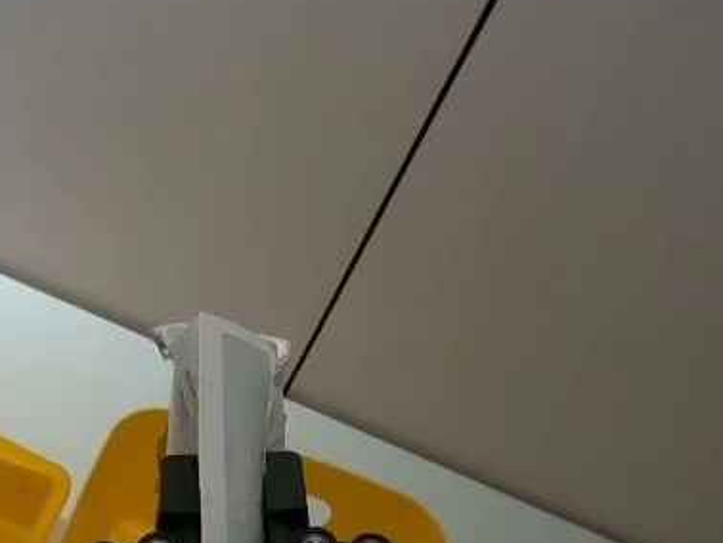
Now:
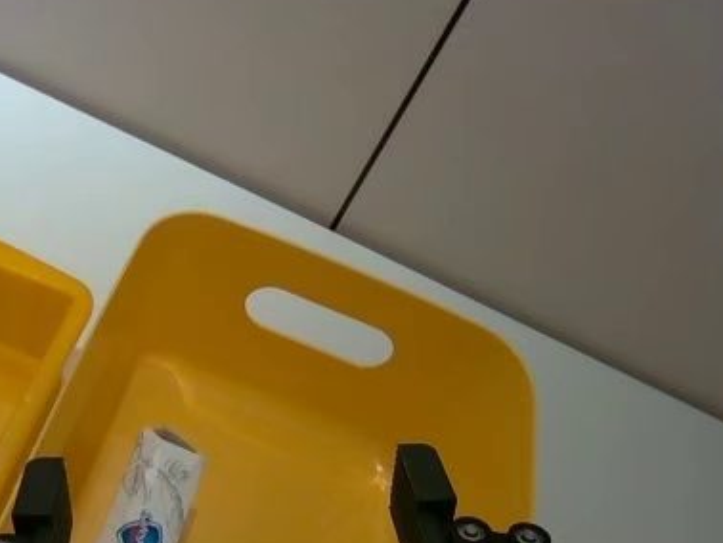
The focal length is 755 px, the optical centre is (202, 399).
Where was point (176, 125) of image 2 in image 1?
[143, 311]
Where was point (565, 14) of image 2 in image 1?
[451, 237]
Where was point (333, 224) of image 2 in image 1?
[285, 388]
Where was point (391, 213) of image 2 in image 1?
[331, 382]
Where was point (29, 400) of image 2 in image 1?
out of view
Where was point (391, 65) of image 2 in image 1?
[319, 270]
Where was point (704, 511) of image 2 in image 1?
out of view
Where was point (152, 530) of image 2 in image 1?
out of view
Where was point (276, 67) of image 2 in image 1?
[224, 269]
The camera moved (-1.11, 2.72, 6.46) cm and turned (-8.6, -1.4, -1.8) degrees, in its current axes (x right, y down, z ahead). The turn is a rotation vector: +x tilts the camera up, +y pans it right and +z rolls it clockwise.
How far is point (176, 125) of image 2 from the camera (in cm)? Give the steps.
In image 1: (143, 311)
Lens distortion: small
Without the rotation = (143, 311) rotated by (8.6, 1.4, 1.8) degrees = (165, 192)
Disparity in y = 192 - 125 = 67 px
Pixels from centre = 192 - 399 = -207 px
Depth = (focal length * move down - pixels from centre * move ahead) / disparity = (755 * 2.72 - (-207) * 6.46) / 67 = (2053.6 - (-1337.22)) / 67 = 3390.82 / 67 = 50.6 cm
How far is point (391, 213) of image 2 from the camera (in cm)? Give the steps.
In image 1: (331, 382)
Lens distortion: small
Without the rotation = (331, 382) rotated by (8.6, 1.4, 1.8) degrees = (354, 272)
Disparity in y = 272 - 213 = 59 px
Pixels from centre = 272 - 399 = -127 px
Depth = (focal length * move down - pixels from centre * move ahead) / disparity = (755 * 2.72 - (-127) * 6.46) / 59 = (2053.6 - (-820.42)) / 59 = 2874.02 / 59 = 48.7 cm
